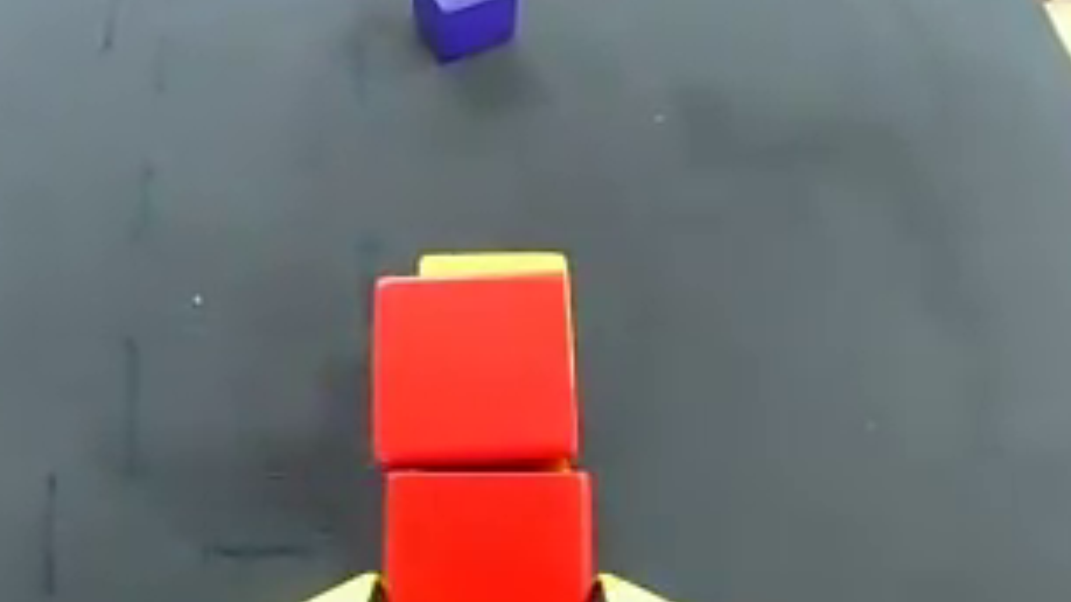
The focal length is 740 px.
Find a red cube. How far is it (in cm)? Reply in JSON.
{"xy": [488, 551], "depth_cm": 10.0}
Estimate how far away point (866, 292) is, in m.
0.252
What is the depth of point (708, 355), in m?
0.242
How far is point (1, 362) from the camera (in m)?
0.233
